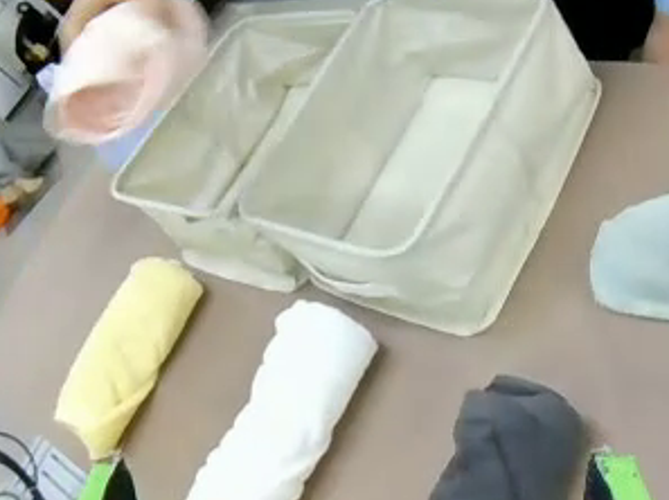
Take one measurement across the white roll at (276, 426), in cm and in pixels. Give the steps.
Real size: about 7.8 cm
Endpoints: (241, 409), (324, 449)
Size in the image = sqrt((324 - 241)^2 + (449 - 409)^2) = 92 px
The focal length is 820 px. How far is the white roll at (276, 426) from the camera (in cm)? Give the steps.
Distance = focal length * real size / size in the image = 820 * 7.8 / 92 = 69.5 cm
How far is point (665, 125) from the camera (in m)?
0.69
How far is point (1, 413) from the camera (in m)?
2.61
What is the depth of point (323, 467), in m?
0.69
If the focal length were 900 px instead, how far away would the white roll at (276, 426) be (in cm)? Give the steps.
Distance = focal length * real size / size in the image = 900 * 7.8 / 92 = 76.3 cm
